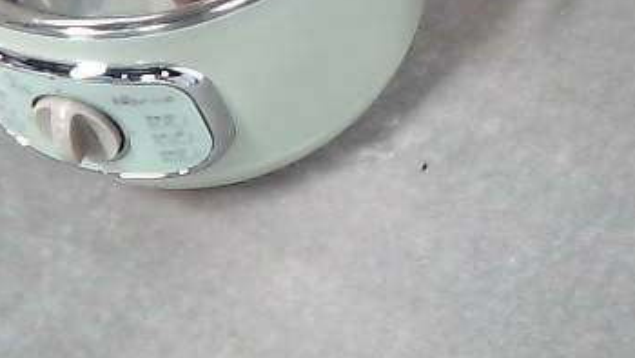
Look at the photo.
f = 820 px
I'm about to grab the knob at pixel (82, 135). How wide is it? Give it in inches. approximately 1.6 inches
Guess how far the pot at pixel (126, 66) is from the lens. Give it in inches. approximately 12.8 inches
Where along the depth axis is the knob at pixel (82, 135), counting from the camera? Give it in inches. approximately 13.9 inches
